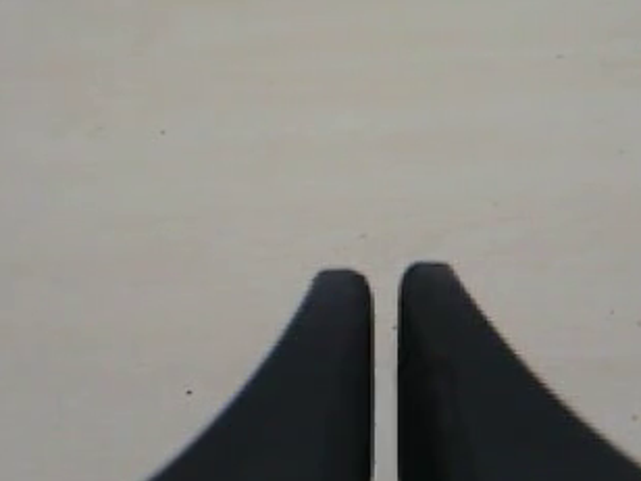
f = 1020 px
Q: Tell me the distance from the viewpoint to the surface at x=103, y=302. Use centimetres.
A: 41.7 cm
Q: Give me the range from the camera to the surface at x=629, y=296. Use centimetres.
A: 39.3 cm
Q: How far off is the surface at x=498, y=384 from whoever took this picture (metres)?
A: 0.088 m
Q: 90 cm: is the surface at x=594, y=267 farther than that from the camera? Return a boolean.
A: false
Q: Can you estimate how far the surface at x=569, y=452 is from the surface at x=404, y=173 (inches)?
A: 15.6 in
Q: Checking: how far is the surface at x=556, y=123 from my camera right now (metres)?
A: 0.490 m
